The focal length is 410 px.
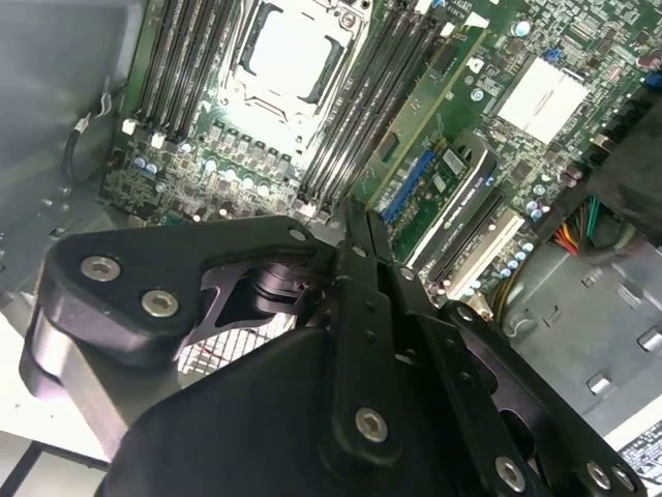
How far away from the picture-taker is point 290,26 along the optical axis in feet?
0.816

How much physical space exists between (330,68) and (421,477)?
24.7cm

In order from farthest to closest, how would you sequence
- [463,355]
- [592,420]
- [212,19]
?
[212,19], [592,420], [463,355]

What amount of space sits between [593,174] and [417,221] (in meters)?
0.126

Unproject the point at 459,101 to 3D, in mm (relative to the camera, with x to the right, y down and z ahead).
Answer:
(88, -97, 275)

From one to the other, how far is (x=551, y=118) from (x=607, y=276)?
0.109 m

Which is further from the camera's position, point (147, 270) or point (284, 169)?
point (284, 169)

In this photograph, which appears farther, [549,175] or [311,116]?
[549,175]

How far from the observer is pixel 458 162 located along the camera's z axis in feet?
0.795

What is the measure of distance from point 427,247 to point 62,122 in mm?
221

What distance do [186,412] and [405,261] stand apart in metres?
0.207

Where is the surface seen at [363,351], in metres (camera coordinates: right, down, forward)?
(0.007, 0.021, 0.081)

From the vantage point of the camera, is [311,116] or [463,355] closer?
[463,355]

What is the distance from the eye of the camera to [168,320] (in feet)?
0.235

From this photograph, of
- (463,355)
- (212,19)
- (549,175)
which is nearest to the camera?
(463,355)

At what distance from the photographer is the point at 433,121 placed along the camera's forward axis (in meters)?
0.282

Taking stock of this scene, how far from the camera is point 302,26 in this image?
249 millimetres

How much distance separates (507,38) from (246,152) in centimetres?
18.7

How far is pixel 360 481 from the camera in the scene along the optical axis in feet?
0.202

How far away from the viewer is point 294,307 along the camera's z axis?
11.6 centimetres

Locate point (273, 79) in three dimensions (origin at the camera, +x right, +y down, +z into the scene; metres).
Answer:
(-0.036, -0.107, 0.264)

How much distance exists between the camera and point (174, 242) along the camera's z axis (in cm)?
9.0

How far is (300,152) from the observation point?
0.293m
